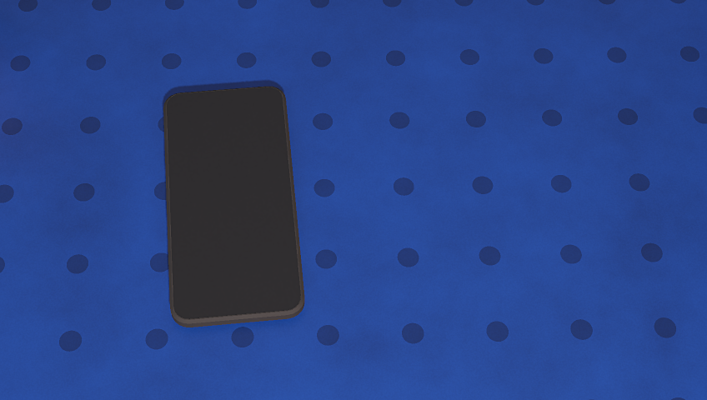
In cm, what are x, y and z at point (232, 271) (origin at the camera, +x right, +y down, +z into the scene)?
(-6.4, 3.8, 62.5)

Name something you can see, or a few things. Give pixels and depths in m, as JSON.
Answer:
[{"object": "phone", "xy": [231, 207], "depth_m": 0.644}]

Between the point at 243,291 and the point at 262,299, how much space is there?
1.1 centimetres

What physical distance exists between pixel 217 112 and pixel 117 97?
2.43 inches

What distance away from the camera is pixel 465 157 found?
2.208 ft

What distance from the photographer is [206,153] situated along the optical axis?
0.661 metres

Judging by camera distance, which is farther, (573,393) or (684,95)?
(684,95)

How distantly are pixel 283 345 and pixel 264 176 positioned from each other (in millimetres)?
99

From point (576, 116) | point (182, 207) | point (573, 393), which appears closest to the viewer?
point (573, 393)

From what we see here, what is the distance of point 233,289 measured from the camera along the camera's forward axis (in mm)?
620

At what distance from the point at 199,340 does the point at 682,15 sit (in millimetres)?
358

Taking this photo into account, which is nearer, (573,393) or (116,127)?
(573,393)

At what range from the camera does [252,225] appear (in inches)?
25.15

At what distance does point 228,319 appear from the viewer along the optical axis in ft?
2.011

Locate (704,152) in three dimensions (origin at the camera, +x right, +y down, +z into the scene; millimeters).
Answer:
(202, -28, 678)

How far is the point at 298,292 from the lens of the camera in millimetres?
620

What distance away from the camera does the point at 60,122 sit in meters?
0.679

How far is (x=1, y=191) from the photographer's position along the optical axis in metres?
0.655
